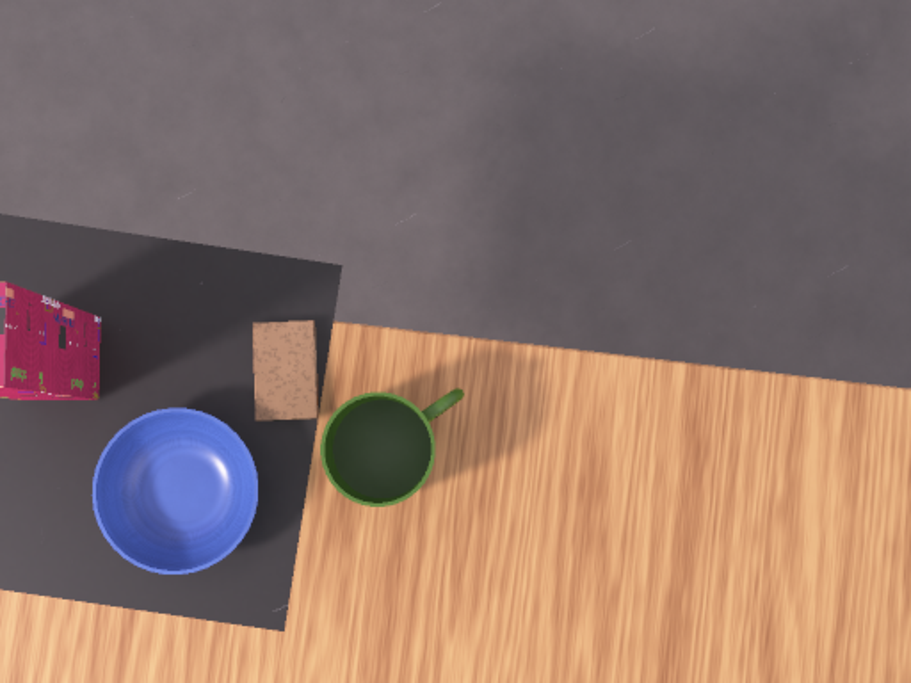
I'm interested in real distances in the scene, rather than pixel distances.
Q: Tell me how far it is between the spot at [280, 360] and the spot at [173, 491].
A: 13.9 cm
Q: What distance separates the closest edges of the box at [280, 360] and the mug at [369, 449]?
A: 1.5 cm
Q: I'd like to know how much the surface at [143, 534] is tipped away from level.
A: 46 deg
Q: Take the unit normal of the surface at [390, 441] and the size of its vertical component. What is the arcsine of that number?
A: 90 deg
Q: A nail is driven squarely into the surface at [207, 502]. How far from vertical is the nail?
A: 1 deg
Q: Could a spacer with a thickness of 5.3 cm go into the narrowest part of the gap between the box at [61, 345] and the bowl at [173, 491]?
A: no
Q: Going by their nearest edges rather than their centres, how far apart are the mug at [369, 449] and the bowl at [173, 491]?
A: 5.6 cm
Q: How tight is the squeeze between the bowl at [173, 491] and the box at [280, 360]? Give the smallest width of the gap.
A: 2.5 cm
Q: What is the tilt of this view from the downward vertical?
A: 5 deg
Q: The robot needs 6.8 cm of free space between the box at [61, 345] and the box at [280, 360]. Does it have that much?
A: yes
